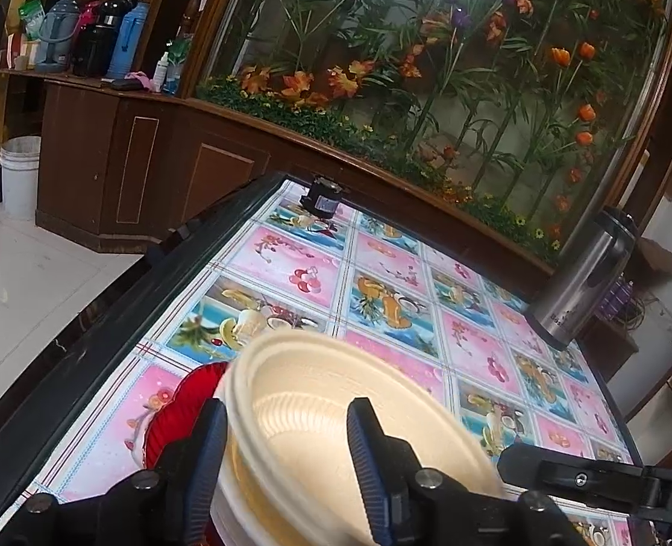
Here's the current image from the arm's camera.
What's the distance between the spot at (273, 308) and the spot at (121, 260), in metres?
1.385 metres
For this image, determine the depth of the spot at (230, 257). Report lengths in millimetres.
418 millimetres
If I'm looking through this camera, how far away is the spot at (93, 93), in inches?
42.7 inches
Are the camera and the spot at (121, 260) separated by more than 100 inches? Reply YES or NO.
NO
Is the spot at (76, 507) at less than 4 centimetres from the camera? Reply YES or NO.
NO
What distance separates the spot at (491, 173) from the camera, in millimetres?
1418 millimetres
